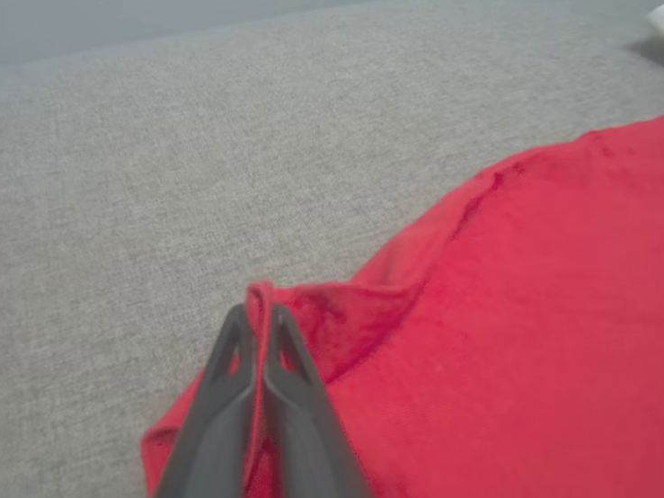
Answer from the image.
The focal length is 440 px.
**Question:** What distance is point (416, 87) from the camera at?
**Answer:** 20.2 centimeters

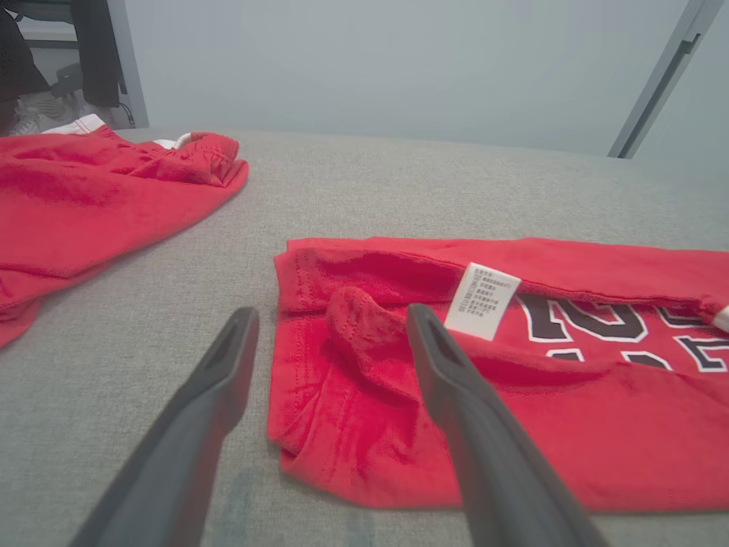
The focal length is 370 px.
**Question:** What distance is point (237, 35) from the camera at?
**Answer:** 60.7 centimeters

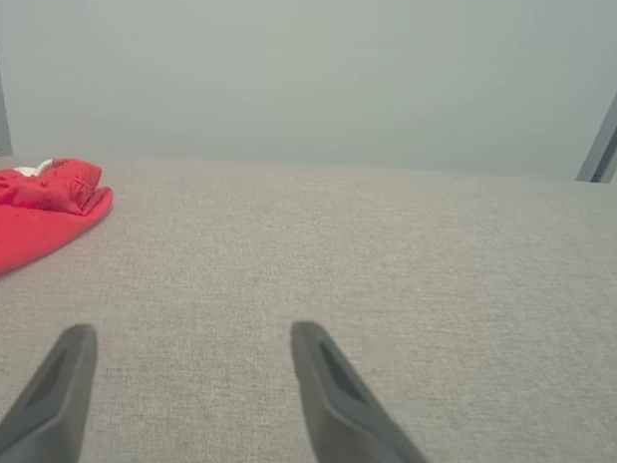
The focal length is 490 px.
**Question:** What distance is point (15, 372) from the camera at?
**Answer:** 21.5 centimeters

